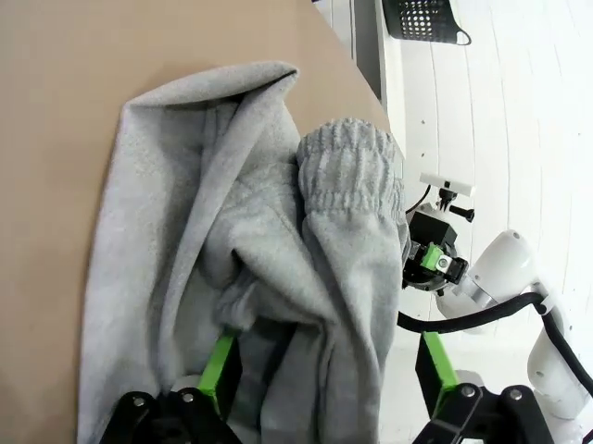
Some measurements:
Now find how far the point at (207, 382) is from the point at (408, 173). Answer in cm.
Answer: 166.3 centimetres.
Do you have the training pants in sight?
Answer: Yep.
